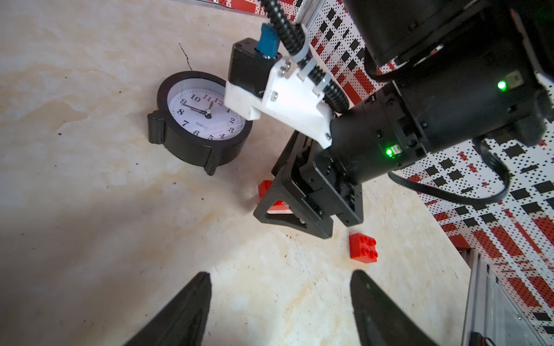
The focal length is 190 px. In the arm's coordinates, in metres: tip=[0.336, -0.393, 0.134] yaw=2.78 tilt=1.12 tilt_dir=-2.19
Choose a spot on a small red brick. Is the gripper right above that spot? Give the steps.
Small red brick: pixel (362, 248)
Spot straight below the gripper: (219, 294)
Error right in the image ≈ 0.183 m
Error up in the image ≈ 0.056 m
Image right, in the arm's axes = (cos(yaw), sin(yaw)) = (cos(2.78), sin(2.78)) = (-0.935, 0.354)
Image up, in the arm's axes = (-sin(yaw), cos(yaw)) = (-0.354, -0.935)
Move = error right * image right + error up * image up = 0.183 * (-0.935, 0.354) + 0.056 * (-0.354, -0.935) = (-0.191, 0.012) m
Target = tip + move = (0.336, -0.393) + (-0.191, 0.012) = (0.145, -0.381) m
Length of the move = sqrt((-0.191)^2 + 0.012^2) = 0.191 m
Lined up (within 0.02 m)? 0.191 >= 0.02, so no
